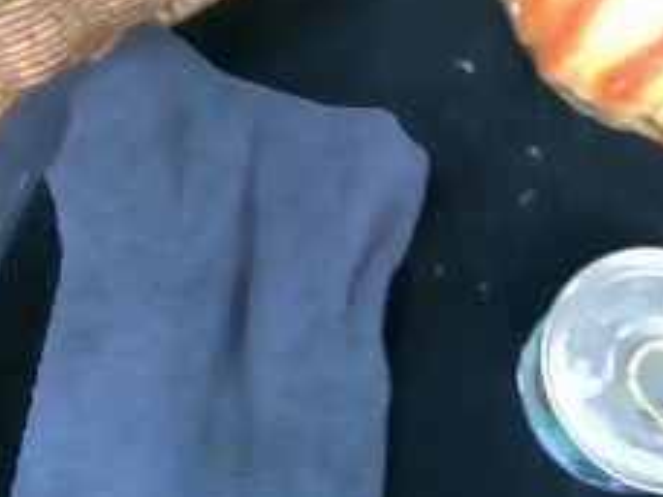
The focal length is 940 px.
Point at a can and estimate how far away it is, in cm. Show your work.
Position in the image: (652, 364)
Endpoints: (651, 248), (651, 492)
Apparent size = 492 - 248 = 244 px
Actual size ~ 6.6 cm
Distance from the camera = focal length * actual size / apparent size = 940 * 6.6 / 244 = 25.4 cm
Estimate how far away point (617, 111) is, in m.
0.303
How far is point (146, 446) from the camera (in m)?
0.250
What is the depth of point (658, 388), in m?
0.251
